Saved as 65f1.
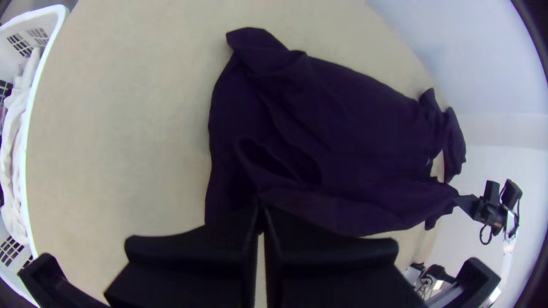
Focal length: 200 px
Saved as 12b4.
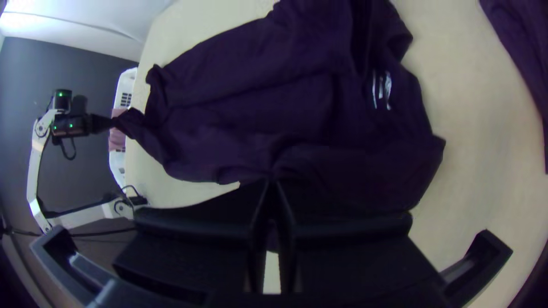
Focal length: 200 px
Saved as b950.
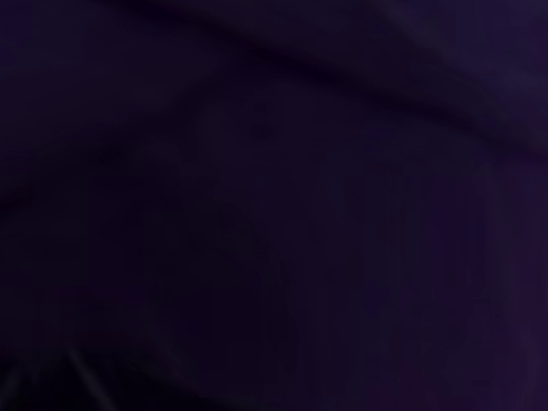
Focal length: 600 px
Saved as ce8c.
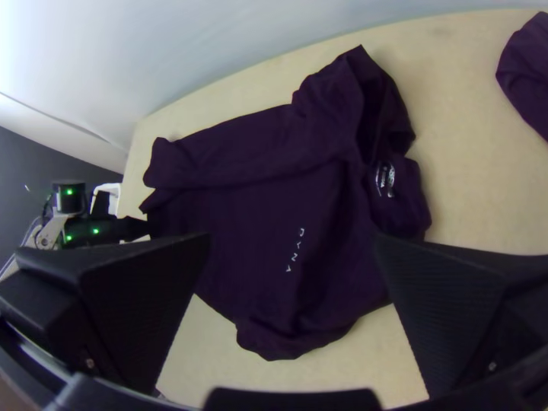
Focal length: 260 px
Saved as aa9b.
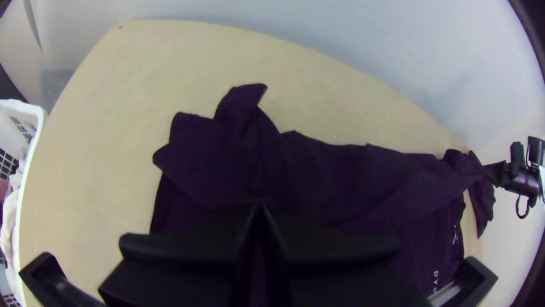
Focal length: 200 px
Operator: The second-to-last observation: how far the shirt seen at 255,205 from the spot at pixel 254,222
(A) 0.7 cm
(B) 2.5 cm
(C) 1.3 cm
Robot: B
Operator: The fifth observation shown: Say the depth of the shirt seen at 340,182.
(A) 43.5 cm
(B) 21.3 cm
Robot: B
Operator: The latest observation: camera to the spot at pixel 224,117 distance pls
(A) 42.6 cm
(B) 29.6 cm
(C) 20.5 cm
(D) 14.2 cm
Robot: C
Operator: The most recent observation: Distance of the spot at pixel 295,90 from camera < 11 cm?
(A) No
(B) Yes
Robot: A
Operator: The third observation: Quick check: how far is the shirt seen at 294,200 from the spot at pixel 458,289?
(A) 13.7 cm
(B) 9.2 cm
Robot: B
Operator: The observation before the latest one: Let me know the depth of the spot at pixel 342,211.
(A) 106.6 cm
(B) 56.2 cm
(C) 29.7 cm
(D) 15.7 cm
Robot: C
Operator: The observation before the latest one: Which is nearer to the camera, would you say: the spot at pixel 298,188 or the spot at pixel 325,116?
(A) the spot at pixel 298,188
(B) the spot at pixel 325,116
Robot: B
